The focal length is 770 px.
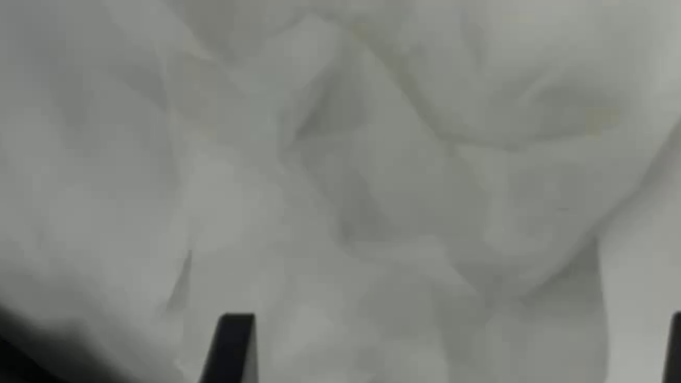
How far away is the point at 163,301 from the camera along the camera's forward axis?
0.240 metres

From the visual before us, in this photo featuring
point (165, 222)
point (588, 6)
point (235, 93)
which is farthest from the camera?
point (165, 222)

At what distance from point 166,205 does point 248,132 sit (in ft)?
0.124

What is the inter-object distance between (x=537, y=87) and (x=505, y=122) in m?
0.011

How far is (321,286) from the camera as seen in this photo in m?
0.219

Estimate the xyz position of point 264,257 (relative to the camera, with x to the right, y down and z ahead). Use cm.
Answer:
(-2.2, 1.9, 22.1)

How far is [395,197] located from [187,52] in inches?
2.55

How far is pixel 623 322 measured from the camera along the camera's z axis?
0.202 metres

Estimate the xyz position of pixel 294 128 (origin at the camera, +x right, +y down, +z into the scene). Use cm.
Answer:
(-1.2, -1.6, 19.8)

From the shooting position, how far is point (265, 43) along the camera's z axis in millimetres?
190

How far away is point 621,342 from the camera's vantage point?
205 millimetres

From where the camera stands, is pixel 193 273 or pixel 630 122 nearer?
pixel 630 122

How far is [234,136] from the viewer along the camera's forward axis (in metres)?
0.205

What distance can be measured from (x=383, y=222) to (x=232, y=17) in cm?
6.4

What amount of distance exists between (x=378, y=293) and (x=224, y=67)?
7.4cm

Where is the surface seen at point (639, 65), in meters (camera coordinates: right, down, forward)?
(0.065, -0.027, 0.170)

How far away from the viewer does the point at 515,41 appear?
0.574ft

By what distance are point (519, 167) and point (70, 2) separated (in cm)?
12.0

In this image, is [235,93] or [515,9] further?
[235,93]

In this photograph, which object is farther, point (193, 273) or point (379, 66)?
point (193, 273)

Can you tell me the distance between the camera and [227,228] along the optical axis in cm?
22.0

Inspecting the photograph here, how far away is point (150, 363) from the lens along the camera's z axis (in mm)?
256

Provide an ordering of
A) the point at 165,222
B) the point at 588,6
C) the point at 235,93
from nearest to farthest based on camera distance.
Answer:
1. the point at 588,6
2. the point at 235,93
3. the point at 165,222
